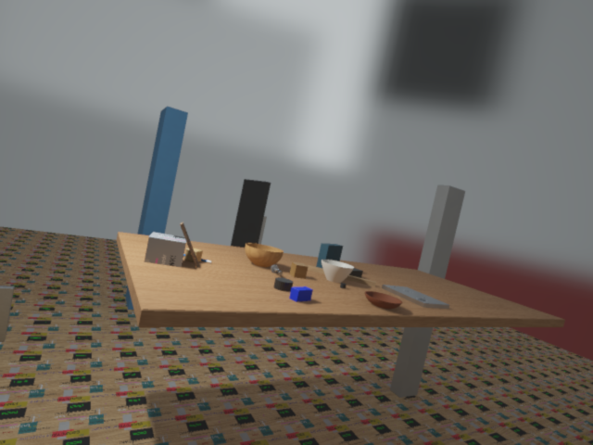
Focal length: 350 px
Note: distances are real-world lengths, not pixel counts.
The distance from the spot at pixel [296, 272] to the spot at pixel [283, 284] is 7 inches.
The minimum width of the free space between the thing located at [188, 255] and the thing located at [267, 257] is 6 inches.
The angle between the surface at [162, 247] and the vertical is 0°.
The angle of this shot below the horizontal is 3°.
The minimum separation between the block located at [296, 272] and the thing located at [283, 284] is 5 inches.
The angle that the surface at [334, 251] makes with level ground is 90°.
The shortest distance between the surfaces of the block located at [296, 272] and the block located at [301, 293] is 8 inches.
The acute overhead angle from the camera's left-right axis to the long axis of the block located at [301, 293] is 47°.
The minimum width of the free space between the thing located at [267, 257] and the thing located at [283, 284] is 7 inches.
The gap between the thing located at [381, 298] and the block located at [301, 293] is 6 inches.
